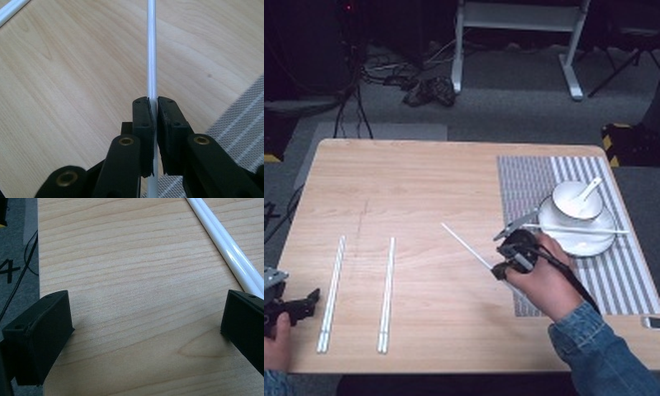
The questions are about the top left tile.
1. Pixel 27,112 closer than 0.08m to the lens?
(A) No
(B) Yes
(A)
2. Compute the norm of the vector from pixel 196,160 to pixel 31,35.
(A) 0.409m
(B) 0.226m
(B)
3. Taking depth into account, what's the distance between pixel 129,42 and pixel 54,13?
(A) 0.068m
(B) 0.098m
(B)
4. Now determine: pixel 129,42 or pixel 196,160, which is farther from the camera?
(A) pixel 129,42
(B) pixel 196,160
(A)
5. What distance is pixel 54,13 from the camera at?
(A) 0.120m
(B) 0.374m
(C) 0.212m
(C)
